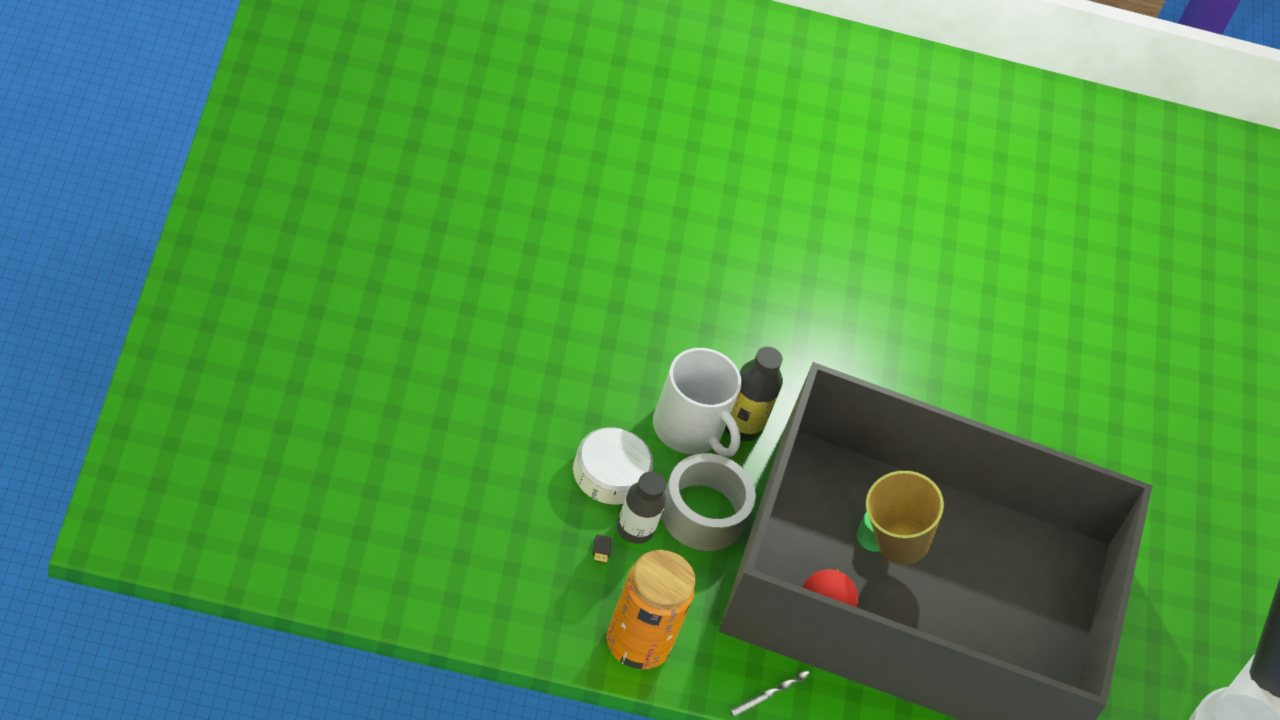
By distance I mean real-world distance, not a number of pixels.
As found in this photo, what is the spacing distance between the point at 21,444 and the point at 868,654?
1.424 metres

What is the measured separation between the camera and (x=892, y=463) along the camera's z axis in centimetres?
308.3

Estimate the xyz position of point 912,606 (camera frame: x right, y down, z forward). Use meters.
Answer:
(0.300, 0.271, 2.976)

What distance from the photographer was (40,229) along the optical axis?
3.972 m

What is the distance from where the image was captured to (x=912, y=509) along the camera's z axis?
2.971 m

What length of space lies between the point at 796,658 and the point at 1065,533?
15.00 inches

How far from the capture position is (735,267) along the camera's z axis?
3.219 metres

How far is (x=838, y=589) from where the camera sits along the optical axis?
2.895m

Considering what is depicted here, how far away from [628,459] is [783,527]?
19.0cm

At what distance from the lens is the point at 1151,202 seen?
342.2 cm

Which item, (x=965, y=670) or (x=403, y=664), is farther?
(x=403, y=664)

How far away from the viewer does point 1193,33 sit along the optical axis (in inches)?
135.94

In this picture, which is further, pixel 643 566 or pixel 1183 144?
pixel 1183 144

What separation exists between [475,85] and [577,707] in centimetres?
89.6

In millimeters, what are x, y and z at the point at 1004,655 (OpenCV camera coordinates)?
(399, 323, 2962)

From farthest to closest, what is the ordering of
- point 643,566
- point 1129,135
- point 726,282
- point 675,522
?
point 1129,135 > point 726,282 > point 675,522 > point 643,566

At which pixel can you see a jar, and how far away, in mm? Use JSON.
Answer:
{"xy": [651, 609], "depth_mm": 2767}

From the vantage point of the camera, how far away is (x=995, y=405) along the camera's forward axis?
317.3 cm
